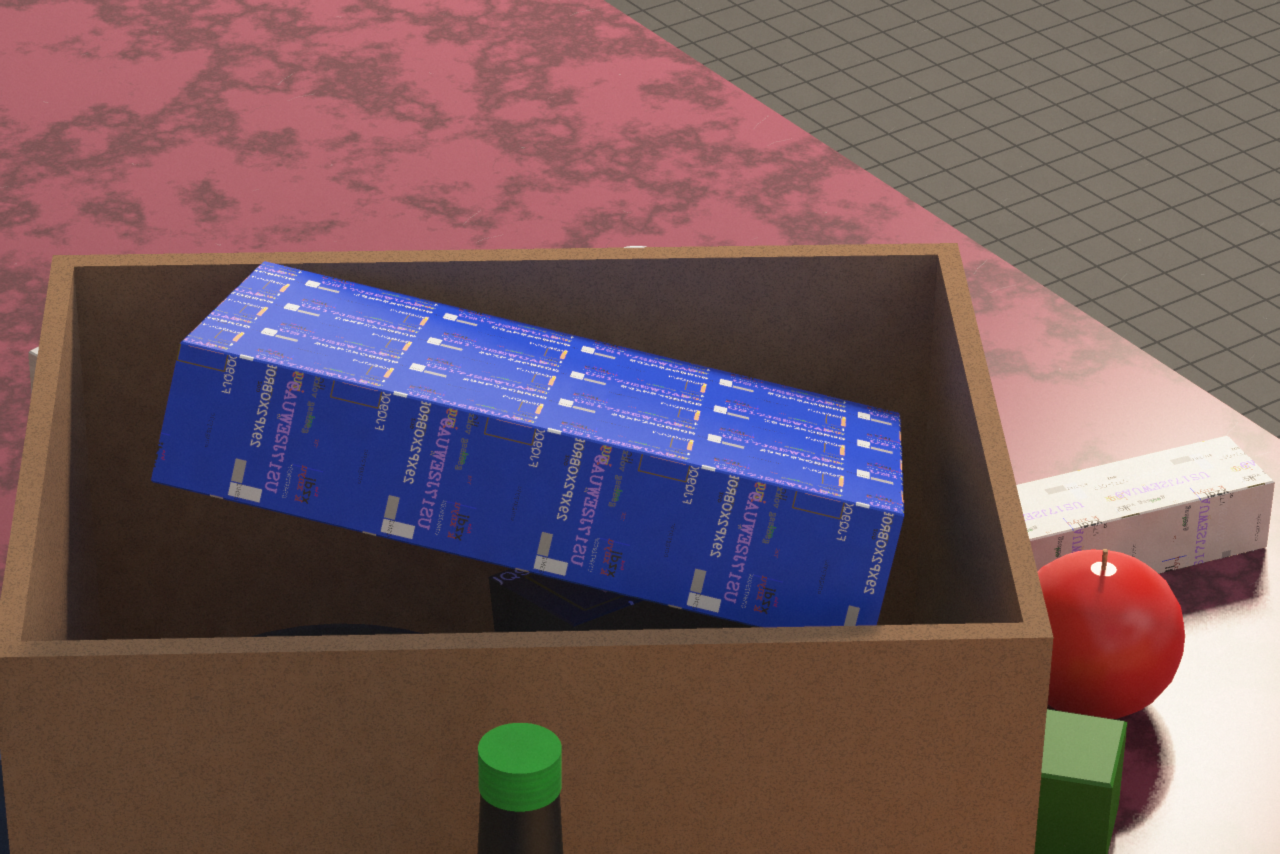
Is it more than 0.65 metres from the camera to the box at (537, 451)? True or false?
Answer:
True.
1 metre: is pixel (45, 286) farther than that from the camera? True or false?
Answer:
True.
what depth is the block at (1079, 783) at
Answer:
1.67 metres.
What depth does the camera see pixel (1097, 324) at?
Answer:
2.09 metres.
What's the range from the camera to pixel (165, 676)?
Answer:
1.45 metres.
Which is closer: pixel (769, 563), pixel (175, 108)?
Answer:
Pixel (769, 563).
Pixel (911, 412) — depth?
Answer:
1.75 metres.
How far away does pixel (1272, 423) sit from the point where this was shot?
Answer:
3.16 metres.
